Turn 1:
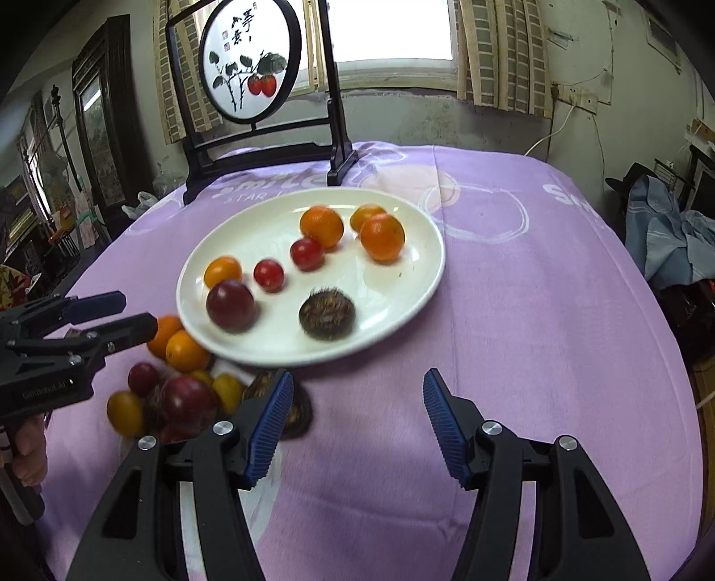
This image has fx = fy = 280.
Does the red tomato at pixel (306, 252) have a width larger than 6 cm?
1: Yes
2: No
2: No
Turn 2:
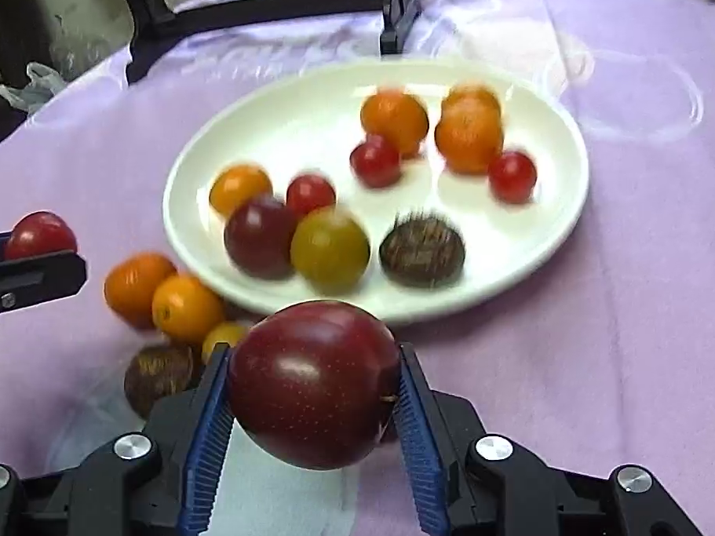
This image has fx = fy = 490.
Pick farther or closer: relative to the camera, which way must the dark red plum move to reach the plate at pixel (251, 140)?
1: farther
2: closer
1: farther
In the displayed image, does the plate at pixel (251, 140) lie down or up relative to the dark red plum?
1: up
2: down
1: up
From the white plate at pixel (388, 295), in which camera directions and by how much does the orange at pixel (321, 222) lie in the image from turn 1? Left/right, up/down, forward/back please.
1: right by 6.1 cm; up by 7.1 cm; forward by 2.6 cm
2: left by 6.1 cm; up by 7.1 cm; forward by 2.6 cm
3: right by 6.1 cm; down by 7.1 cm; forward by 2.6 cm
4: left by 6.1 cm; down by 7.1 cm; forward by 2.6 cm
2: left by 6.1 cm; up by 7.1 cm; forward by 2.6 cm
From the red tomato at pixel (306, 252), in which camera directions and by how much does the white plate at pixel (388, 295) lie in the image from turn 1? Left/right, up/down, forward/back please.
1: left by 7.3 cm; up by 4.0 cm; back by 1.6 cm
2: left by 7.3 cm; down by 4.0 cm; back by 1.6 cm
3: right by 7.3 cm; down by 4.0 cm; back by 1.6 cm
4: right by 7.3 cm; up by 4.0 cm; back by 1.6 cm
3: right by 7.3 cm; down by 4.0 cm; back by 1.6 cm
